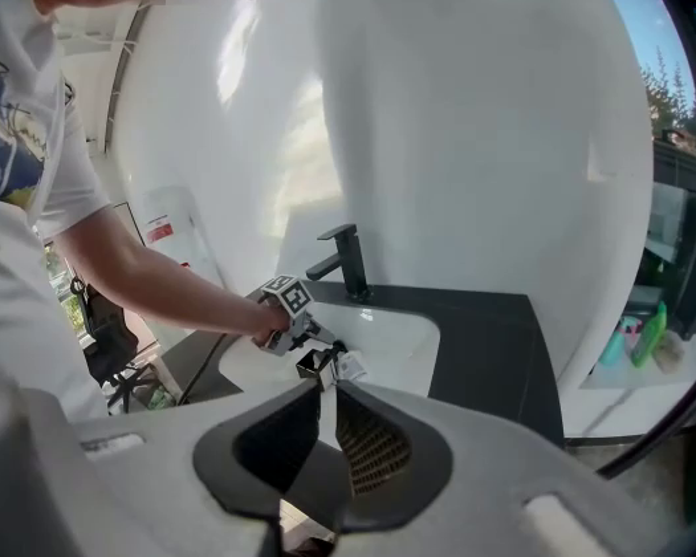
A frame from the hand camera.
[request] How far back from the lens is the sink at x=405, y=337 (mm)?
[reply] About 432 millimeters
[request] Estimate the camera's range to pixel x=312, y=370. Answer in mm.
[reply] About 394 millimeters
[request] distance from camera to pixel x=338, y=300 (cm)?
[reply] About 53.1 centimeters
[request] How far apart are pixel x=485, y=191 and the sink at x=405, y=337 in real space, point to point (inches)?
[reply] About 13.6 inches
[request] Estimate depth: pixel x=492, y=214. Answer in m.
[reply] About 0.352 meters
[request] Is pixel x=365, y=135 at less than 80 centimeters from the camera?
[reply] Yes
